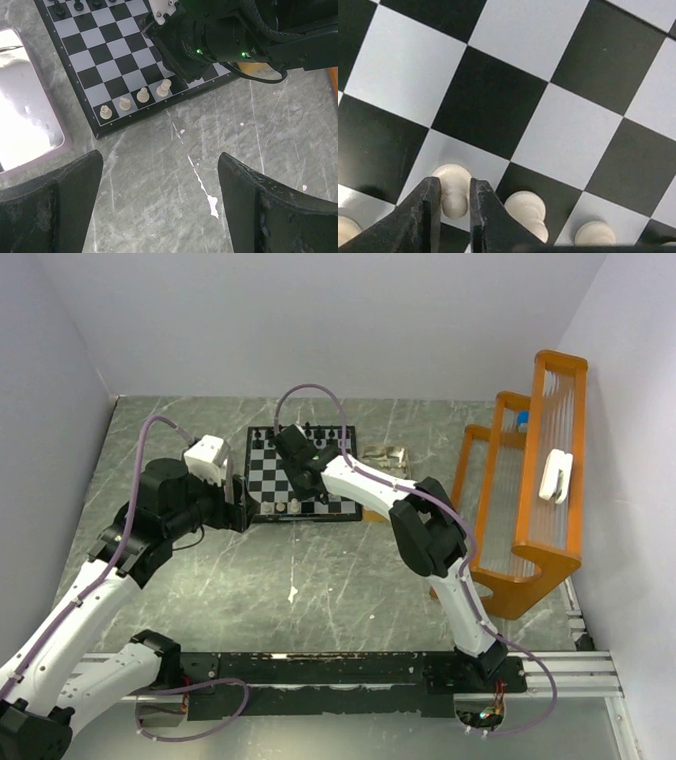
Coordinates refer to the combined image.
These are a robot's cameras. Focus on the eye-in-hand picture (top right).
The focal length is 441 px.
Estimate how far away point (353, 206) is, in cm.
15.9
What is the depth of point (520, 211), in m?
0.16
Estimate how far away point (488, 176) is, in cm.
16.2
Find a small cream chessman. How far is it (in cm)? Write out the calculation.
Pixel: (451, 180)
Endpoints: (451, 164), (451, 219)
Size in pixels = 219 - 164 = 55 px
Real size ≈ 1.9 cm
Distance from the camera = focal length × real size / size in pixels = 441 × 1.9 / 55 = 15.2 cm
